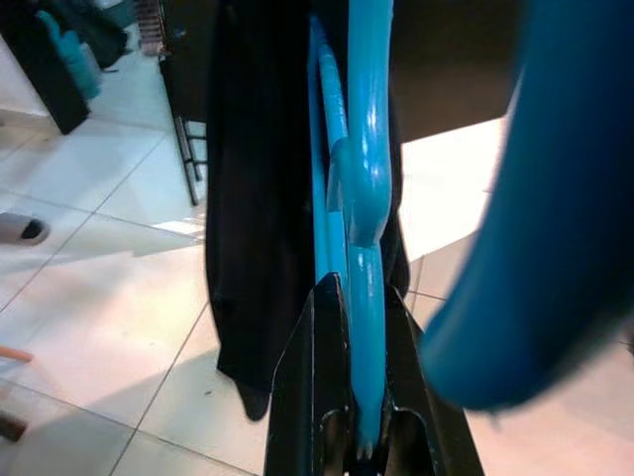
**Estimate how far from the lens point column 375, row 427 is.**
The depth is 0.066 m.

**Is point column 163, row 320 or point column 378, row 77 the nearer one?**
Point column 378, row 77, by the look of it.

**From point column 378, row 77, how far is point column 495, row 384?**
That's roughly 0.062 m.

